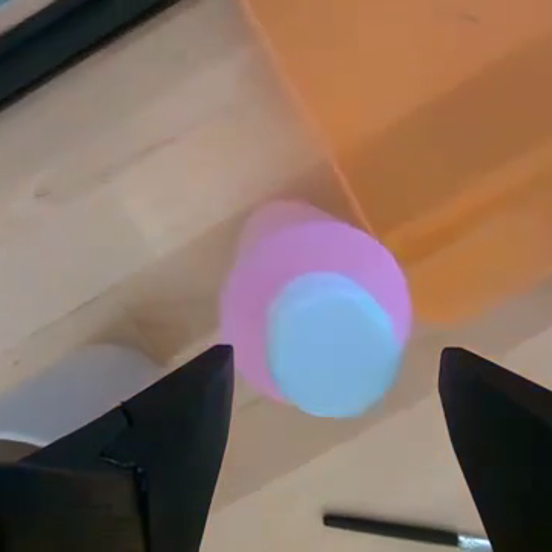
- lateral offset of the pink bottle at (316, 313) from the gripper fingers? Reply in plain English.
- 0.005 meters to the left to line up with the pink bottle at (316, 313).
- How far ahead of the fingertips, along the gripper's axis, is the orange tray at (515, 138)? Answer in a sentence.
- That'd be 0.168 meters.
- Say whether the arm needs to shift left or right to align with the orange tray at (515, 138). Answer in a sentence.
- It's right for the orange tray at (515, 138).
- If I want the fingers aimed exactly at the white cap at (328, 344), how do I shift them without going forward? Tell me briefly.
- Roughly 0.002 meters to the left and 0.010 meters up.
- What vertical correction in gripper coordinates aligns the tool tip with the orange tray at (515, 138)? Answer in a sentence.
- For the arm to point straight at the orange tray at (515, 138), its up/down shift in the gripper frame is 0.037 meters up.
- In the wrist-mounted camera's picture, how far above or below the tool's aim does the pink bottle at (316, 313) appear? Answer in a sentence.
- I'd say 0.016 meters up.
